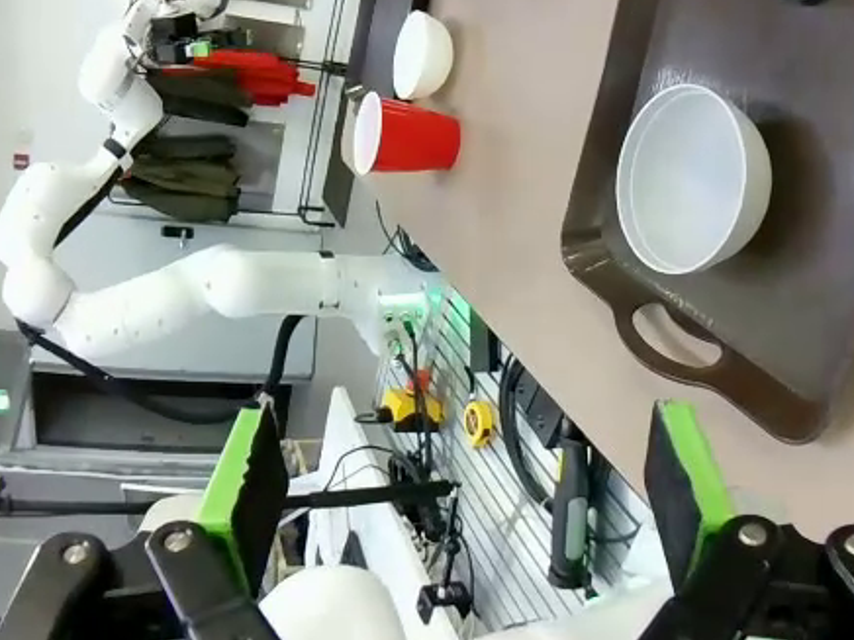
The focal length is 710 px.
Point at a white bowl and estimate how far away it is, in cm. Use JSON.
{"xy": [694, 161], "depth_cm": 44.1}
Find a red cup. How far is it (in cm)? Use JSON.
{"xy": [398, 136], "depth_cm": 78.9}
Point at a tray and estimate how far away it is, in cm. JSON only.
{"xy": [843, 83], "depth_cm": 35.3}
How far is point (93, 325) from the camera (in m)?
1.035
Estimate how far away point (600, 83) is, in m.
0.531
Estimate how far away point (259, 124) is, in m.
4.590
